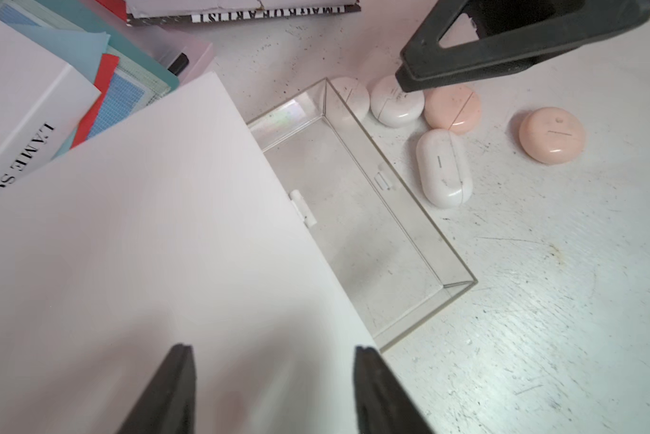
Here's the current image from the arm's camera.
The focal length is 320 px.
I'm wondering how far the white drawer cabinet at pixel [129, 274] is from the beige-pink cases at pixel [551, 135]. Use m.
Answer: approx 0.329 metres
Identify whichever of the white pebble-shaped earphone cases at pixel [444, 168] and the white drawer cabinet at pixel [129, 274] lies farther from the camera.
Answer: The white pebble-shaped earphone cases, it's more distant.
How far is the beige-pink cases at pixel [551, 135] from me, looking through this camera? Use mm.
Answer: Estimated at 271 millimetres.
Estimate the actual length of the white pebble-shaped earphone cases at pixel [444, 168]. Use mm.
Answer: About 66 millimetres.
